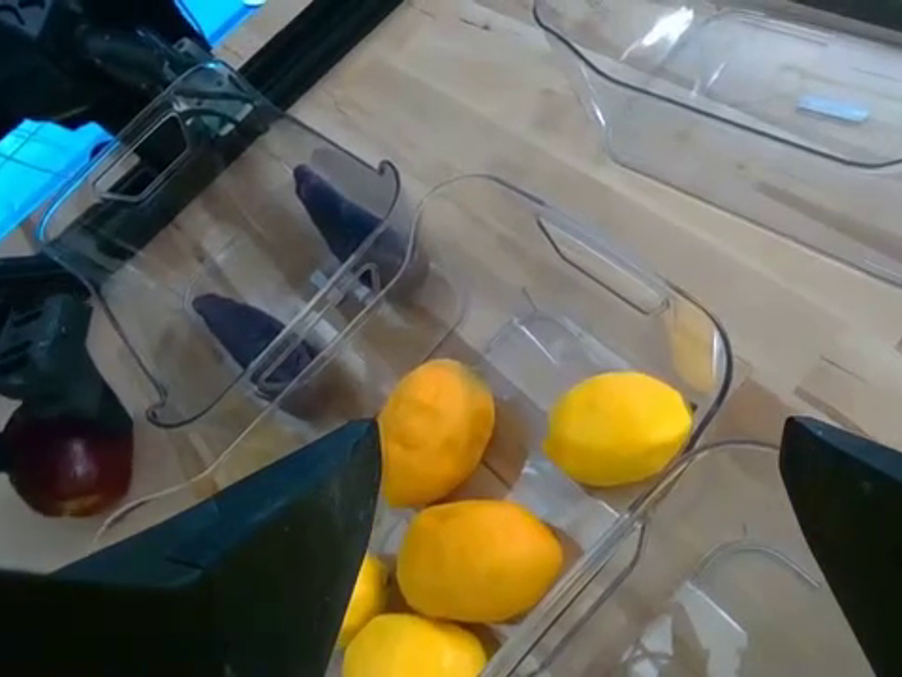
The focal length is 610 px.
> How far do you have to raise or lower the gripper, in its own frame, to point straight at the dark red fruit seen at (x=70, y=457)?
You'd move 133 millimetres down.
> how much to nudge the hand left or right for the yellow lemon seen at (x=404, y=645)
Approximately 67 millimetres left.
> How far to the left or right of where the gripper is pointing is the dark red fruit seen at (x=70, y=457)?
284 millimetres left.
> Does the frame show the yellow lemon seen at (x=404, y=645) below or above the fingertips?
The yellow lemon seen at (x=404, y=645) appears below the fingertips in the frame.
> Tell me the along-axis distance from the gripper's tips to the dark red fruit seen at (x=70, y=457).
212 millimetres ahead.
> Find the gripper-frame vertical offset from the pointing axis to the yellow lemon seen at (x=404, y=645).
Go 160 millimetres down.
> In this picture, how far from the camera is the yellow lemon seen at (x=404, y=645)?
264 millimetres, roughly.
